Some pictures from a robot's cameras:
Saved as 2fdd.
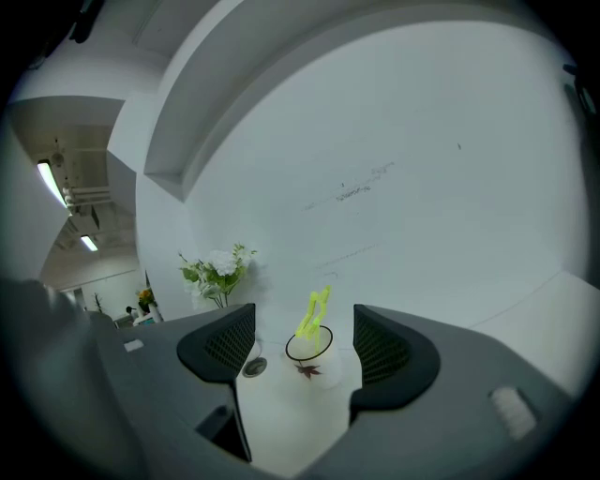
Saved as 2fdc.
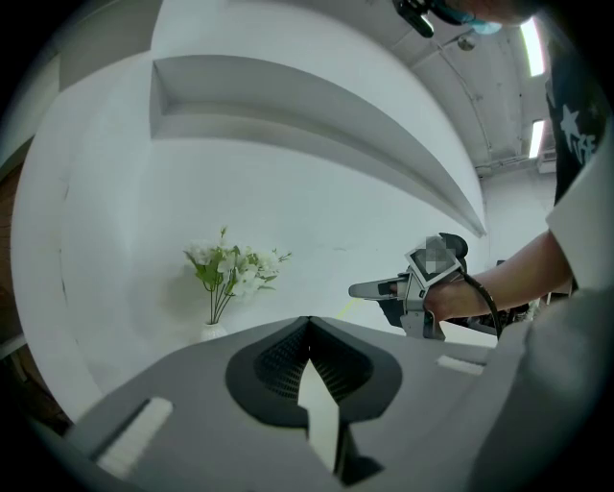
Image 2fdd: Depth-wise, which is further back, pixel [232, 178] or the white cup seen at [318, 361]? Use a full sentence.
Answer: Out of pixel [232, 178] and the white cup seen at [318, 361], the one further from the camera is pixel [232, 178].
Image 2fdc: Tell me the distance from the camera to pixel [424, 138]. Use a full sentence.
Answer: Along the camera's viewing axis, pixel [424, 138] is 43.4 cm out.
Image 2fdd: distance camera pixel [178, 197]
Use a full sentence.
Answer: The estimated depth of pixel [178, 197] from the camera is 46.3 cm.
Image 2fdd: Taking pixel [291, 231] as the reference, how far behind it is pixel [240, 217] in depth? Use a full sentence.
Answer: Behind pixel [291, 231], at a greater camera distance, sits pixel [240, 217], by 5.8 cm.
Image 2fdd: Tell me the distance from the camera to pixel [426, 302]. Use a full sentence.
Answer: The distance from the camera to pixel [426, 302] comes out to 16.4 cm.
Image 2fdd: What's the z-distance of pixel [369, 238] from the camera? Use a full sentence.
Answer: From the lens, pixel [369, 238] is about 19.4 cm away.
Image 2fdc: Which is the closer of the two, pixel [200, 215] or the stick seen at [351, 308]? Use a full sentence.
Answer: Between pixel [200, 215] and the stick seen at [351, 308], the one closer to the camera is pixel [200, 215].
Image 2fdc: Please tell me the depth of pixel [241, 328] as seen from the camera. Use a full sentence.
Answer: The distance from the camera to pixel [241, 328] is 32.0 cm.
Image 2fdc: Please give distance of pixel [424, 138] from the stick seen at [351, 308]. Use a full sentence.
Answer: The stick seen at [351, 308] lies at a distance from pixel [424, 138] of about 76.0 cm.
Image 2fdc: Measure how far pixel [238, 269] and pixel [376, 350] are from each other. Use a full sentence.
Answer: As the crow flies, pixel [238, 269] to pixel [376, 350] is 20.6 cm.
